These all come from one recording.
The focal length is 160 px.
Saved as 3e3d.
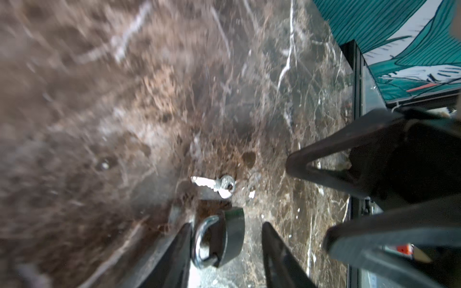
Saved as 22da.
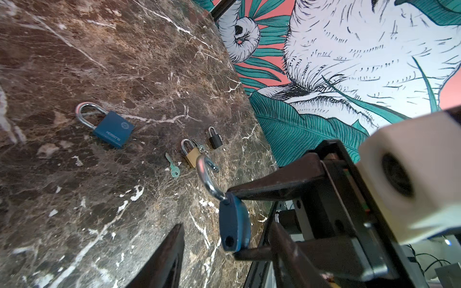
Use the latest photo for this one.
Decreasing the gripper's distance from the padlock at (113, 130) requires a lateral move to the left.
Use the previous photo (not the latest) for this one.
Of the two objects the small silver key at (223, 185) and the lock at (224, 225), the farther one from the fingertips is the small silver key.
